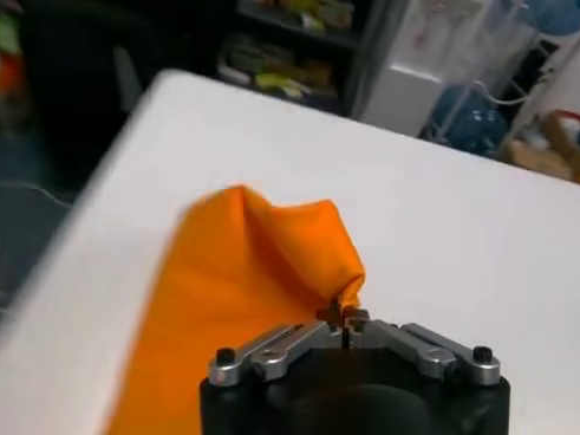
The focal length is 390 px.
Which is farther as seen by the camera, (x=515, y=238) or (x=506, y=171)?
(x=506, y=171)

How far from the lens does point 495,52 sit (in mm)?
1843

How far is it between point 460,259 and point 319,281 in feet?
0.914

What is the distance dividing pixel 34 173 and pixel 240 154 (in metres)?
1.203

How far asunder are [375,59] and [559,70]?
793 mm

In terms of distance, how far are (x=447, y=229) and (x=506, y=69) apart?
1.833 meters

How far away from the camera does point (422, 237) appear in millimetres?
471

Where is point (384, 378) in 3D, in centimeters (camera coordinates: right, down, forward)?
(3.9, 6.7, 15.7)

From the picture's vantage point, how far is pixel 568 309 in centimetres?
44.6

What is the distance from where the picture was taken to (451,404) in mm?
139

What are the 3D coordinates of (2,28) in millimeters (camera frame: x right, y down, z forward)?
(-1037, -682, 1495)

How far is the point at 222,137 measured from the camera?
0.504 meters

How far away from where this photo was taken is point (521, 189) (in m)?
0.593

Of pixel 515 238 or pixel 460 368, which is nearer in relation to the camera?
pixel 460 368

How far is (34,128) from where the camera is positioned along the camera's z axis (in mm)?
1493

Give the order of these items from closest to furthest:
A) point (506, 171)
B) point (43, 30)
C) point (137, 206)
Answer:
1. point (137, 206)
2. point (506, 171)
3. point (43, 30)

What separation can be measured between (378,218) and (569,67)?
2075 millimetres

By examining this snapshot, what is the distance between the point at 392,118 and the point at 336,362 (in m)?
1.707

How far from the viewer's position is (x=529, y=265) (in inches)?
18.96

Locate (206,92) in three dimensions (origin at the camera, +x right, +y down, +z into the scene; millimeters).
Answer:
(-117, -175, 558)

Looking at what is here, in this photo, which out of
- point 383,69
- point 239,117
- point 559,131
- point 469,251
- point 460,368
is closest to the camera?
point 460,368

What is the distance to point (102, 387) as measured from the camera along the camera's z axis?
0.292 m

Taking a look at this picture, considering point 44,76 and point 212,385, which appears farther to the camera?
point 44,76
